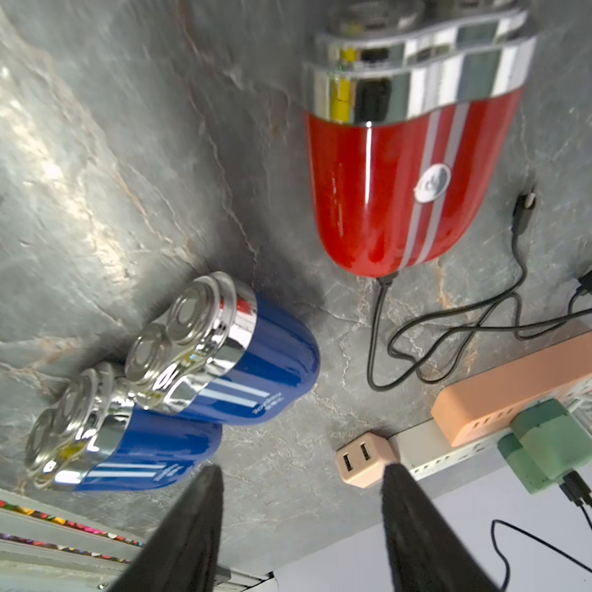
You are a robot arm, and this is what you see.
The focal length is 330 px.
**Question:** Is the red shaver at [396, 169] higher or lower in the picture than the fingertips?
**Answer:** higher

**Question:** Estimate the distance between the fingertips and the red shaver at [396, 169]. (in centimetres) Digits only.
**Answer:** 8.4

